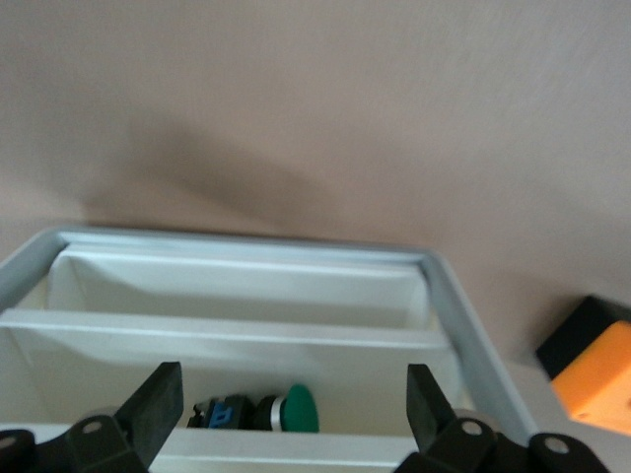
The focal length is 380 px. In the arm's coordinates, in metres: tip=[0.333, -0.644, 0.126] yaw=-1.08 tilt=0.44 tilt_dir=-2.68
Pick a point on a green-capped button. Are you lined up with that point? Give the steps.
Green-capped button: pixel (296, 410)
Spot straight below the gripper: (305, 240)
Error right in the image ~ -0.004 m
Error up in the image ~ -0.063 m
Image right, in the arm's axes = (cos(yaw), sin(yaw)) = (cos(-1.08), sin(-1.08)) = (0.471, -0.882)
Image up, in the arm's axes = (-sin(yaw), cos(yaw)) = (0.882, 0.471)
Move = error right * image right + error up * image up = -0.004 * (0.471, -0.882) + (-0.063) * (0.882, 0.471) = (-0.057, -0.026) m
New position = tip + move = (0.333, -0.644) + (-0.057, -0.026) = (0.276, -0.670) m
Length of the move = sqrt((-0.057)**2 + (-0.026)**2) = 0.063 m
Lined up (within 0.02 m)? 0.063 >= 0.02, so no
